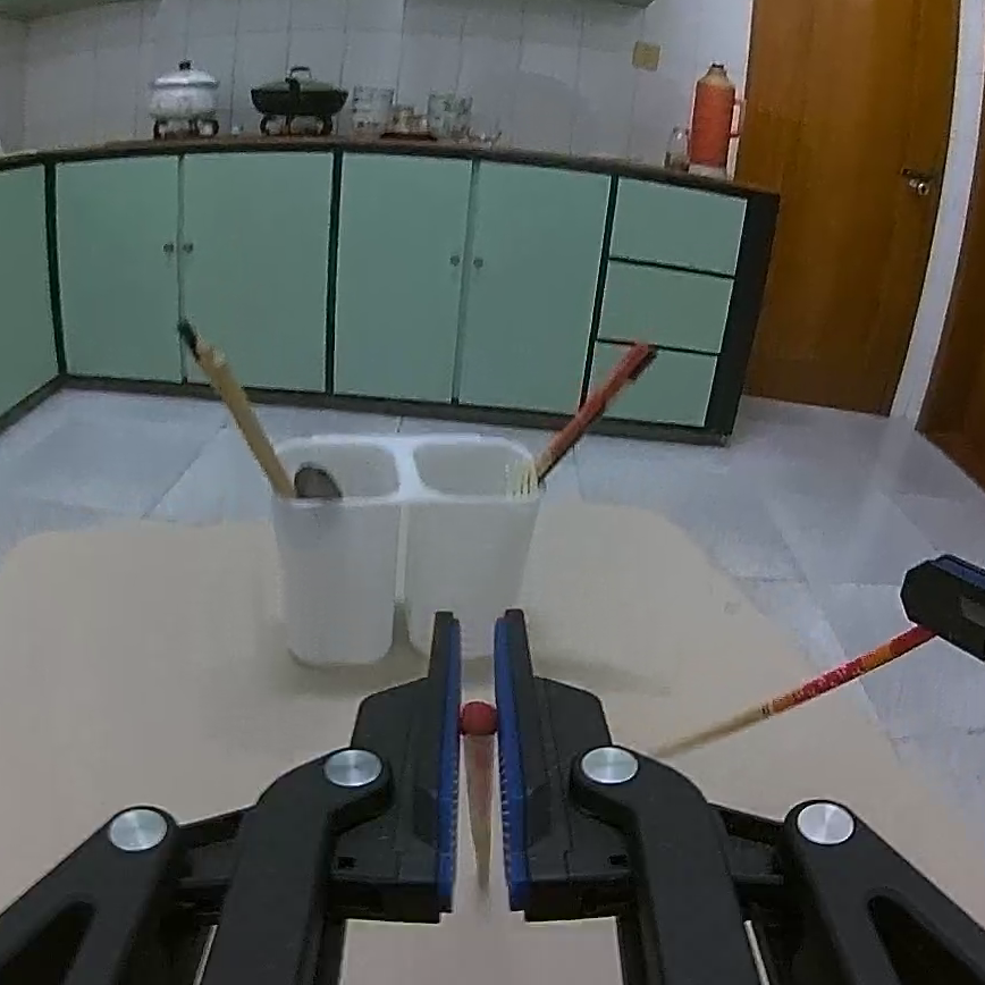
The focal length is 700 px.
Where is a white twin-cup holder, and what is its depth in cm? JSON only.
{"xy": [453, 505], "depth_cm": 36.6}
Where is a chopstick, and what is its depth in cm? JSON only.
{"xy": [270, 460], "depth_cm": 33.3}
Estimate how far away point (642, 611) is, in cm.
48.4
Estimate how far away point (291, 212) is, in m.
1.78
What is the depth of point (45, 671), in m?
0.36
